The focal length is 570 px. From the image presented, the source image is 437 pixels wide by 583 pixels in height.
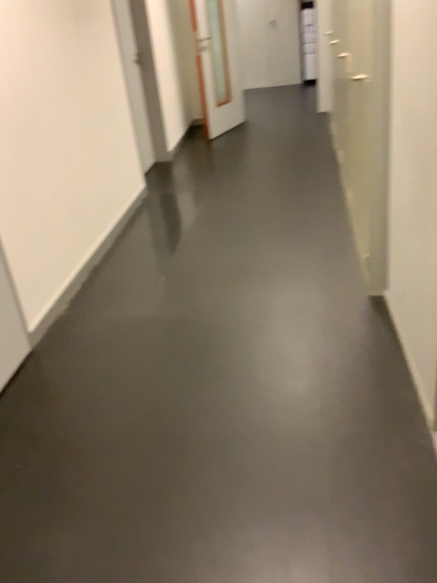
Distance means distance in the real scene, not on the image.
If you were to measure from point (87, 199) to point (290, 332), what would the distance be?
1.82 m

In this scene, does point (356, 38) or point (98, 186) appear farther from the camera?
point (98, 186)

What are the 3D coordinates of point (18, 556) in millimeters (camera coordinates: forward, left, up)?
(1657, 582, -773)

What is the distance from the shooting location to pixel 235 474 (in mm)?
1852

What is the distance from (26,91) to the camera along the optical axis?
9.48ft

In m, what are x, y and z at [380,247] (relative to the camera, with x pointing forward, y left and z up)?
(2.39, -0.69, 0.19)

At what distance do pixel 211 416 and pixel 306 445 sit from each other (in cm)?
39

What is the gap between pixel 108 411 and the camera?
2.22m

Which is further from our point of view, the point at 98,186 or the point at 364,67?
the point at 98,186

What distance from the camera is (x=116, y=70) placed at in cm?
444

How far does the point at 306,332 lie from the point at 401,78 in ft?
3.85

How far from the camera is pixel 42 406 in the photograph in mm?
2301

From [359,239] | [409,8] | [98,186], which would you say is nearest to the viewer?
[409,8]

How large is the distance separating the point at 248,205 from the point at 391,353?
7.09 ft

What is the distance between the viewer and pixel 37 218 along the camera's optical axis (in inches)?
117

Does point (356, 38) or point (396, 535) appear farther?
point (356, 38)

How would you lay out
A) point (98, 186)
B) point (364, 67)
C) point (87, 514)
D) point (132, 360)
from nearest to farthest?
point (87, 514) → point (364, 67) → point (132, 360) → point (98, 186)

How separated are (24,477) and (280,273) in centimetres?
173

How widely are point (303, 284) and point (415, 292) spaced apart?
1.22 meters

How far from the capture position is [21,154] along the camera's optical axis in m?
2.81

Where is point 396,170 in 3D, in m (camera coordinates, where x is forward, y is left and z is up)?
(1.95, -0.61, 0.42)

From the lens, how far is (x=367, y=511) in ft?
5.46

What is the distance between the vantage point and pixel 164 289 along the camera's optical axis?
3.13 m
